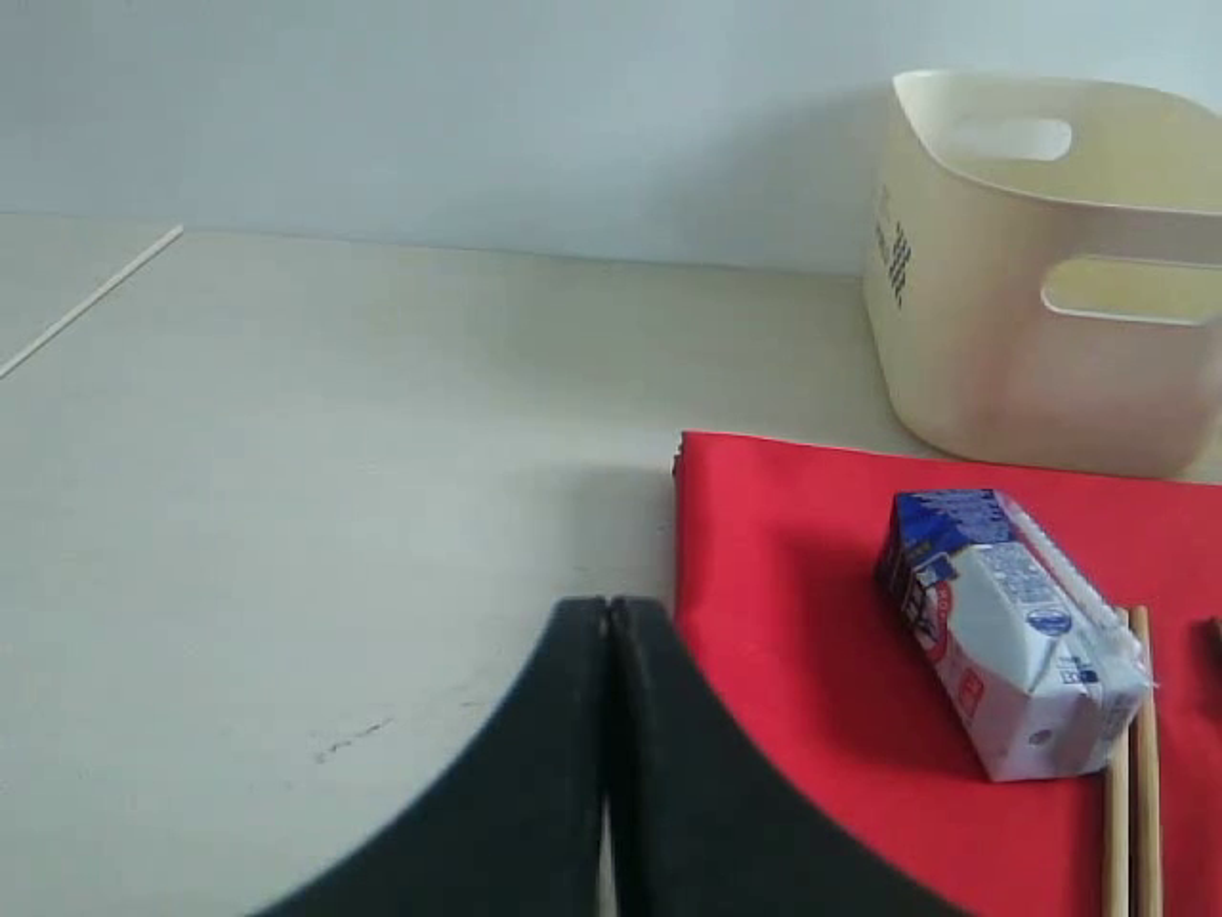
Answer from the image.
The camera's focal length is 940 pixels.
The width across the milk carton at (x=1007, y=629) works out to 6.1 centimeters.
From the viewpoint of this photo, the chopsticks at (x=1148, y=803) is 30.7 centimeters away.
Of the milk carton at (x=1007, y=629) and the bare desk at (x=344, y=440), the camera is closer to the milk carton.
